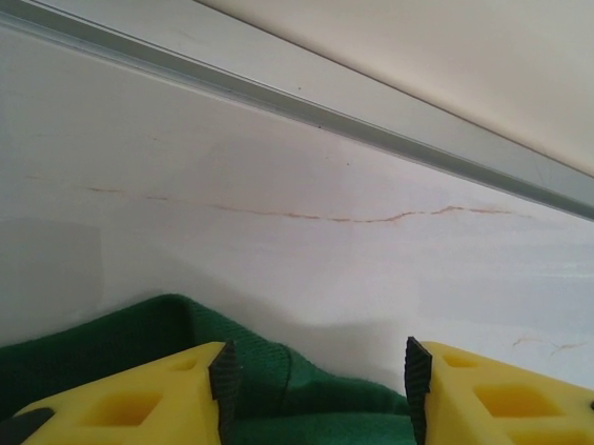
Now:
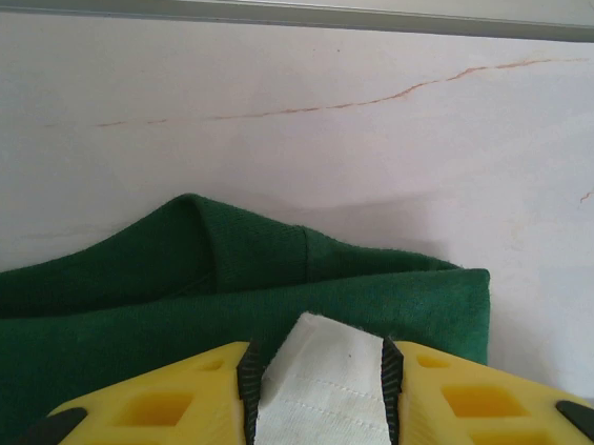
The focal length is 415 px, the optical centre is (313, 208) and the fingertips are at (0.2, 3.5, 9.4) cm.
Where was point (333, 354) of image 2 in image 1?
out of view
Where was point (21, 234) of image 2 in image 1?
out of view
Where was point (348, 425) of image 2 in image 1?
out of view
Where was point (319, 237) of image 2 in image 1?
[301, 362]
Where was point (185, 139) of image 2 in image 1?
[183, 224]
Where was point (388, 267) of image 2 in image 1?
[357, 402]
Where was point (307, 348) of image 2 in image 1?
out of view
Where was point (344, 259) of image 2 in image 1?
[320, 389]
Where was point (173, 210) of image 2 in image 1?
[159, 310]
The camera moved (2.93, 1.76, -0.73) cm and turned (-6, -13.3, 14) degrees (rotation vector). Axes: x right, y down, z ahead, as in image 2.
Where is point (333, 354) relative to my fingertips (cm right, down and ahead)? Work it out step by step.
Same point in image 1: out of view, so can't triangulate
Estimated depth: about 10.2 cm
Right of the camera = (x - centre x) * depth / focal length = (333 - 313) * 10.2 / 415 = 0.5 cm
Down from the camera = (y - centre y) * depth / focal length = (354 - 208) * 10.2 / 415 = 3.6 cm
Offset = (right, down, depth) - fingertips = (0.5, 3.6, 10.2) - (0.2, 3.5, 9.4) = (0.3, 0.1, 0.8) cm
Between the fingers? maybe
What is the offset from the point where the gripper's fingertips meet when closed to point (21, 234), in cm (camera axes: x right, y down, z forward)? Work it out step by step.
Same point in image 1: out of view, so can't triangulate
Estimated depth: about 10.4 cm
Right of the camera = (x - centre x) * depth / focal length = (21 - 313) * 10.4 / 415 = -7.3 cm
Down from the camera = (y - centre y) * depth / focal length = (234 - 208) * 10.4 / 415 = 0.7 cm
Offset = (right, down, depth) - fingertips = (-7.3, 0.7, 10.4) - (0.2, 3.5, 9.4) = (-7.5, -2.8, 1.0) cm
Between the fingers? no
